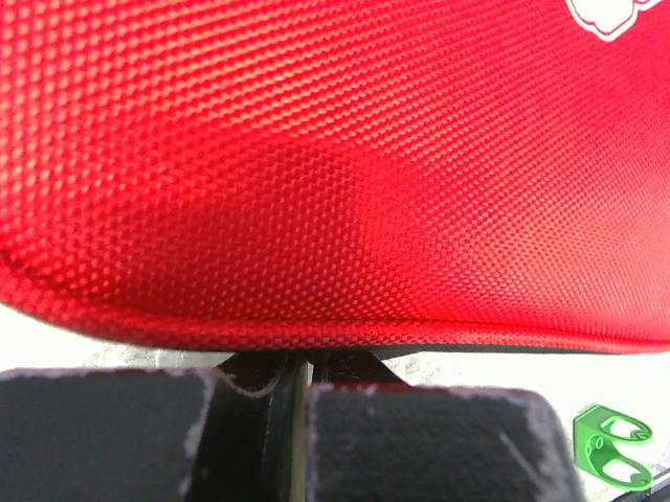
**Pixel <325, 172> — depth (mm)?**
Estimated at 89 millimeters.

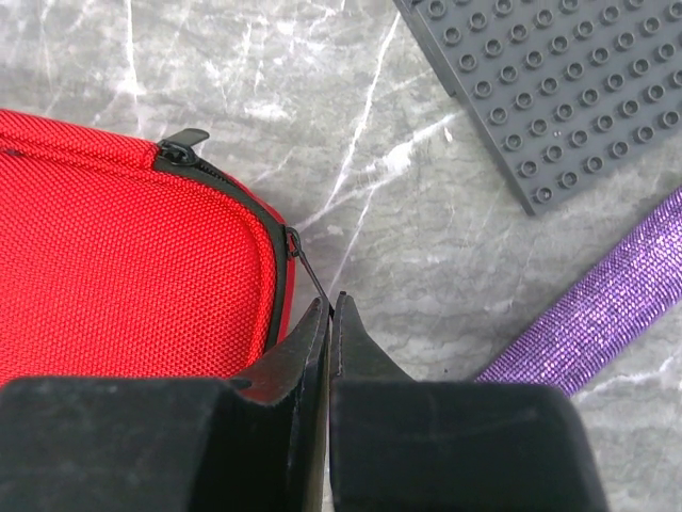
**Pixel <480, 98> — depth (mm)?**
Estimated at 219 millimeters.

